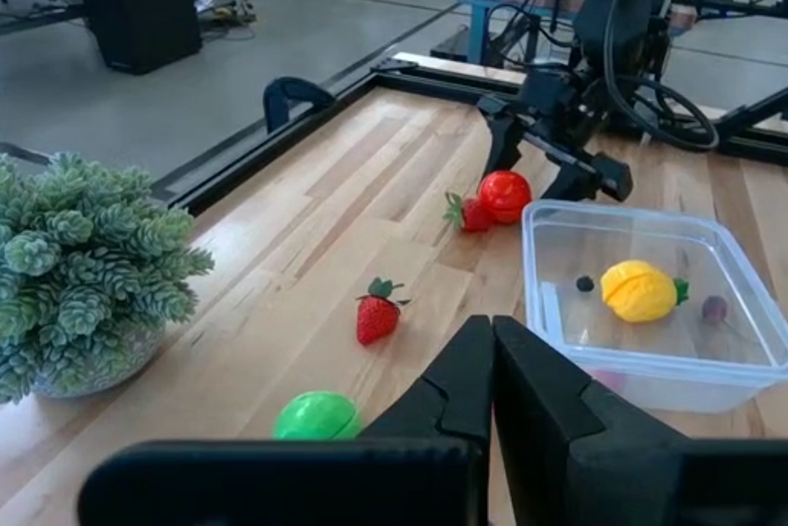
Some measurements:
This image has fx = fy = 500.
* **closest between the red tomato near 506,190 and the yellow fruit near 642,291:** The yellow fruit
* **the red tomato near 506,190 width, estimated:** 0.051 m
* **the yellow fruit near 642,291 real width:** 0.046 m
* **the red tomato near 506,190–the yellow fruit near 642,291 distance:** 0.163 m
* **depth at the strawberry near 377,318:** 0.365 m
